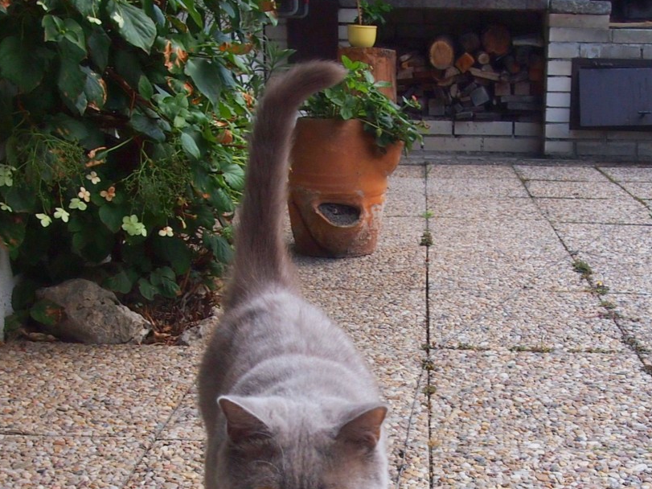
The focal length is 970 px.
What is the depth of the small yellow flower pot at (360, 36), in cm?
740.6
